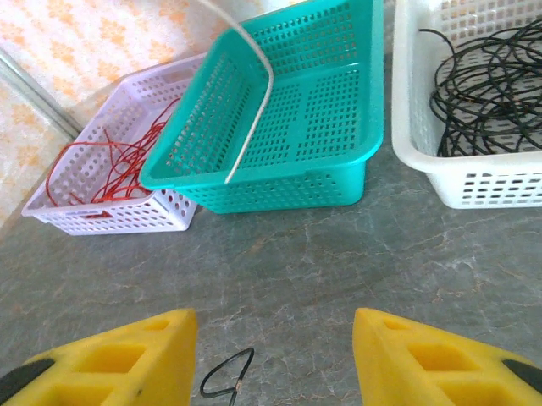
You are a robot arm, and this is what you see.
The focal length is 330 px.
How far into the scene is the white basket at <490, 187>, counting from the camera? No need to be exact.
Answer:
Approximately 0.26 m
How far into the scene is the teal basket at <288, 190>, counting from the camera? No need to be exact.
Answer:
Approximately 0.34 m
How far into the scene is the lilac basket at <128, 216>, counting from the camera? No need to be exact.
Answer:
Approximately 0.43 m
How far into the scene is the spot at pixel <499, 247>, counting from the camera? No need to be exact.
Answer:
Approximately 0.28 m
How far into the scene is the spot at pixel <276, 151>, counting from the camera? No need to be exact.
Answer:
Approximately 0.46 m
